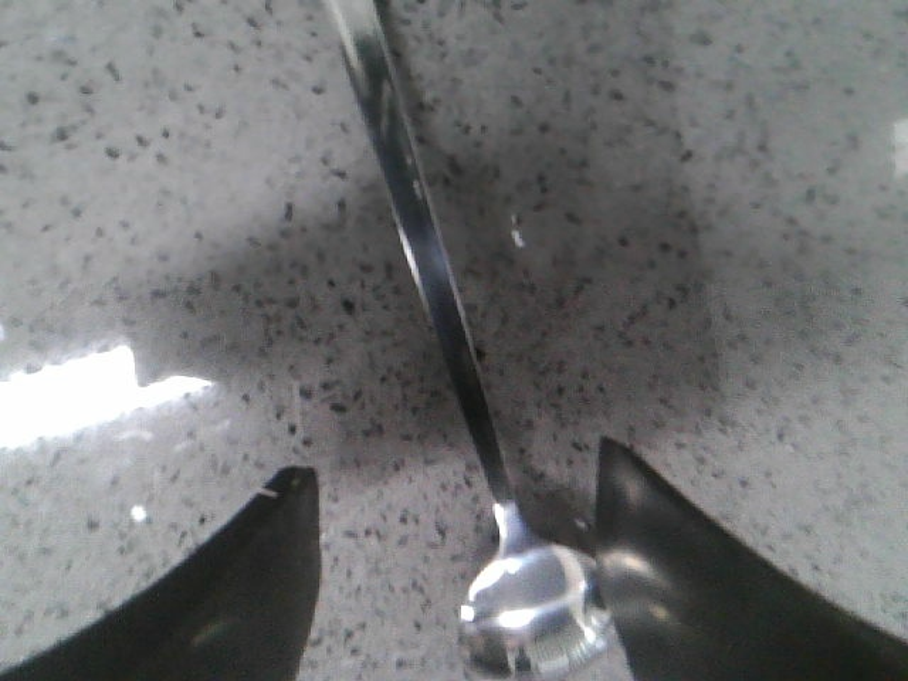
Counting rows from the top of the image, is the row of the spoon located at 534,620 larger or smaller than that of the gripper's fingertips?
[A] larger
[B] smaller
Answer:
[A] larger
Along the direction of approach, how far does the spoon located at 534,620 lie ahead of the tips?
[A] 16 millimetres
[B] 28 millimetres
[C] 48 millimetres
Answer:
[B] 28 millimetres
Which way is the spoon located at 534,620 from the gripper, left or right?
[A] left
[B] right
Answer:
[B] right
